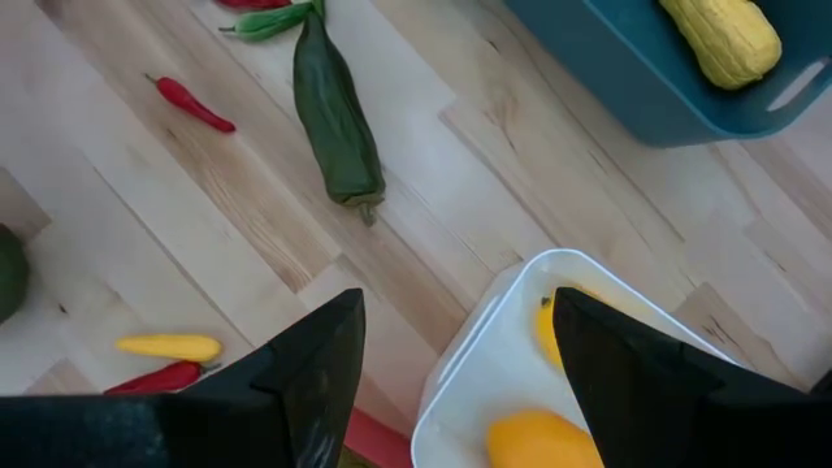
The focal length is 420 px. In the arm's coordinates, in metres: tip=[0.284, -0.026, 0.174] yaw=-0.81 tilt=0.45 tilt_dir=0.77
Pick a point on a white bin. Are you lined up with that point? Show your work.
White bin: pixel (481, 358)
Where the gripper would land: (440, 289)
Gap right in the image ≈ 0.029 m
Gap up in the image ≈ -0.045 m
Image right, in the arm's axes = (cos(yaw), sin(yaw)) = (cos(-0.81), sin(-0.81)) = (0.689, -0.724)
Image up, in the arm's axes = (-sin(yaw), cos(yaw)) = (0.724, 0.689)
Move = gap right × image right + gap up × image up = 0.029 × (0.689, -0.724) + (-0.045) × (0.724, 0.689) = (-0.013, -0.052) m
Goal = tip + move = (0.284, -0.026) + (-0.013, -0.052) = (0.271, -0.078) m
Distance to move = √((-0.013)² + (-0.052)²) = 0.054 m
Lined up (within 0.02 m)? 0.054 ≥ 0.02, so no
